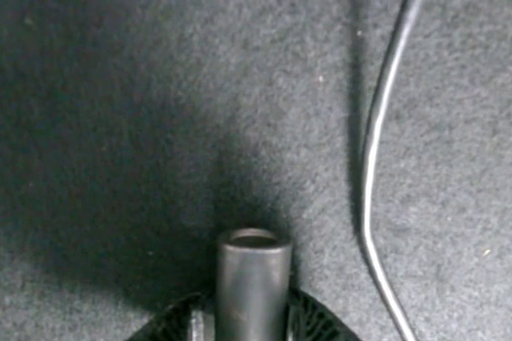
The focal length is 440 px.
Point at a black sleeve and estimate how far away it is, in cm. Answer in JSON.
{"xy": [253, 299], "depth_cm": 10.6}
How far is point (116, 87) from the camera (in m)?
0.11
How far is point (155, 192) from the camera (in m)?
0.11
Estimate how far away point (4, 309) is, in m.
0.12
